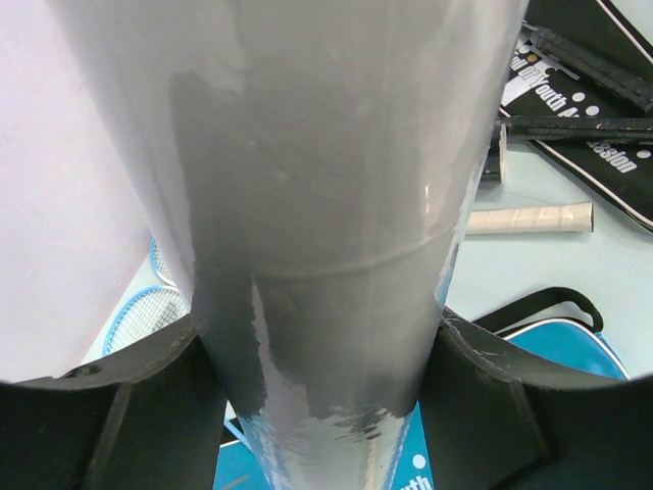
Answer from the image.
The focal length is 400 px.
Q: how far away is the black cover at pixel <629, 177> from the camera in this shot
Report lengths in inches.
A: Approximately 15.3 in.
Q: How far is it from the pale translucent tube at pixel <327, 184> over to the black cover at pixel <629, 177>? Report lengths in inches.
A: About 17.8 in.
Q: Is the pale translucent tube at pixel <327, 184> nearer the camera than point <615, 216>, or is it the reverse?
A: The pale translucent tube at pixel <327, 184> is the nearer one.
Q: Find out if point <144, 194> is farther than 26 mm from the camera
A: yes
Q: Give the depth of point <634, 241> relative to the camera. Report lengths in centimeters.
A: 37.6 cm from the camera.
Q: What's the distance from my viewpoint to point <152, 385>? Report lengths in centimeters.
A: It's roughly 7.2 cm from the lens.
